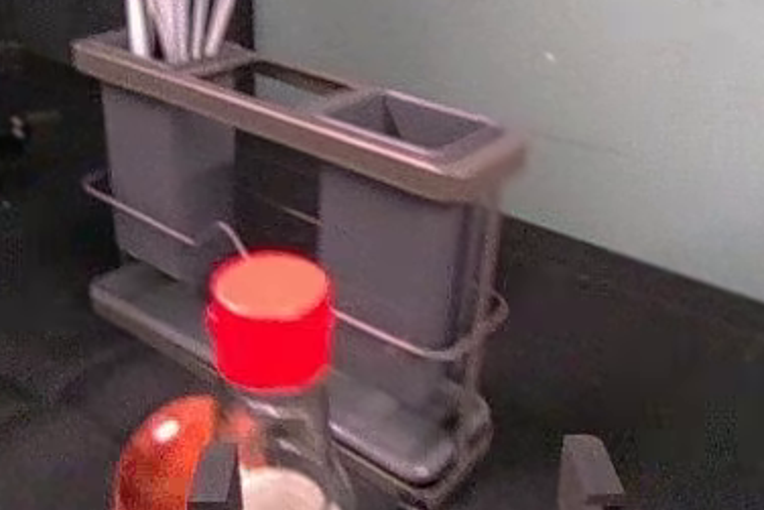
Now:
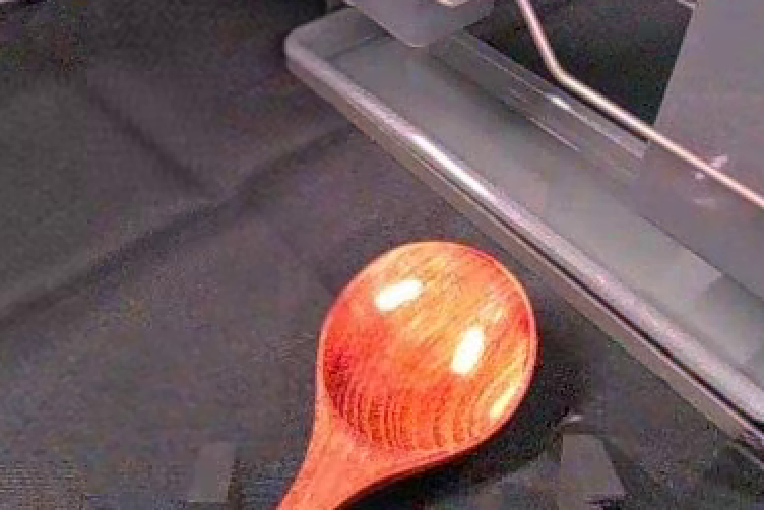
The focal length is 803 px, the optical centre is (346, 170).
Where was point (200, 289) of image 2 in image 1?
[27, 461]
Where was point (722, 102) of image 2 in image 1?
[344, 278]
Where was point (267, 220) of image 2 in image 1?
[78, 410]
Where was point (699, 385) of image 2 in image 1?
[375, 469]
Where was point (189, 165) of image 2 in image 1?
[17, 380]
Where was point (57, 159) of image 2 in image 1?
out of view
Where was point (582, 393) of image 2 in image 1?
hidden
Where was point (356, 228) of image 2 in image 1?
[145, 408]
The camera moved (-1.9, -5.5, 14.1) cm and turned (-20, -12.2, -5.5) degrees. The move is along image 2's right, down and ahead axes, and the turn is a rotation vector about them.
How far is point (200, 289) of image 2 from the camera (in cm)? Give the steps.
Same point in image 1: (27, 461)
Lens distortion: small
Without the rotation = (27, 461) rotated by (20, 12.2, 5.5) degrees = (214, 140)
Shift in y = 140 − 289 = -149 px
Pixels from centre = 140 − 170 = -30 px
Depth = (focal length × move down − pixels from centre × move ahead) ÷ shift = (803 × (-5.5) − (-30) × 14.1) ÷ (-149) = (-4416.5 − (-423)) ÷ (-149) = -3993.5 ÷ (-149) = 26.8 cm
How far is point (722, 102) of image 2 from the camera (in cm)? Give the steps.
Same point in image 1: (344, 278)
Lens distortion: small
Without the rotation = (344, 278) rotated by (20, 12.2, 5.5) degrees = (523, 1)
Shift in x = 523 − 722 = -199 px
Pixels from centre = 523 − 346 = 177 px
Depth = (focal length × move right − pixels from centre × move ahead) ÷ shift = (803 × (-1.9) − 177 × 14.1) ÷ (-199) = (-1525.7 − 2495.7) ÷ (-199) = -4021.4 ÷ (-199) = 20.2 cm
